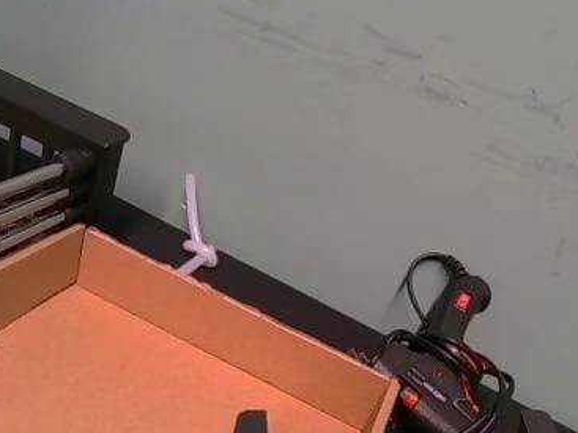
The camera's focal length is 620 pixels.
| the spot at [493, 255] depth from viewpoint (centimeters) | 38 |
| the spot at [336, 372] depth from viewpoint (centimeters) | 33 |
| the spot at [422, 296] depth from viewpoint (centimeters) | 41 |
| the spot at [16, 429] depth from viewpoint (centimeters) | 28 |
| the spot at [164, 68] depth from viewpoint (centimeters) | 45 |
| the spot at [539, 76] depth from viewpoint (centimeters) | 34 |
